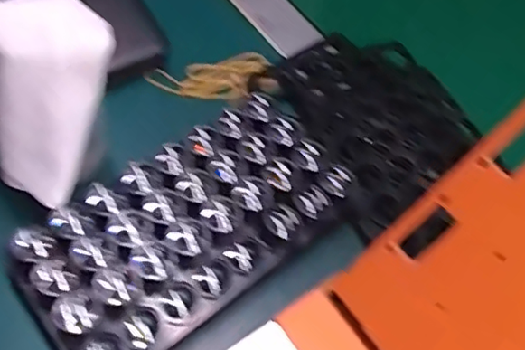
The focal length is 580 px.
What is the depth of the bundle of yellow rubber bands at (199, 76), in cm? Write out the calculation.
Edge pixels: (153, 85), (269, 62)
True span ≈ 9.1 cm
Span in pixels = √((269 - 153)² + (85 - 62)²) = 118 px
Depth = focal length × true span / span in pixels = 580 × 9.1 / 118 = 44.7 cm
